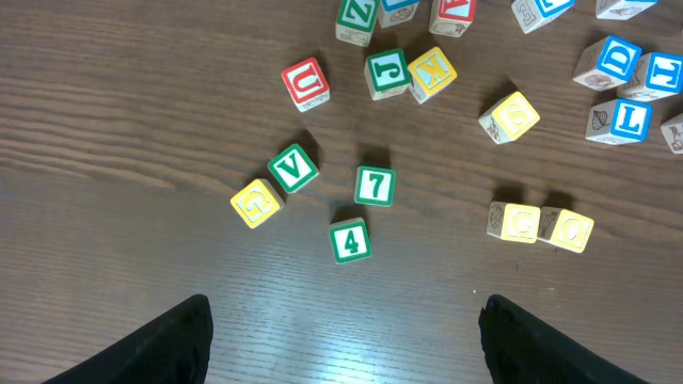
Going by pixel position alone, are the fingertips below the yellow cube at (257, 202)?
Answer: Yes.
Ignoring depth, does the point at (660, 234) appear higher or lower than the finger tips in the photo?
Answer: In the photo, the point at (660, 234) appears higher than the finger tips.
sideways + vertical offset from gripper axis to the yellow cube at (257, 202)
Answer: Move 0.069 m to the left and 0.058 m down.
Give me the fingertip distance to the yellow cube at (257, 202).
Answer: Roughly 0.199 m.
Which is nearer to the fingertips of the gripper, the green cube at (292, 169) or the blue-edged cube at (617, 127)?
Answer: The green cube — that one's closer.
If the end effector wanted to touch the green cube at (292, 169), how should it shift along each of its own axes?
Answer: The hand-frame displacement from the fingertips to the green cube at (292, 169) is 0.041 m to the left, 0.034 m down and 0.188 m forward.
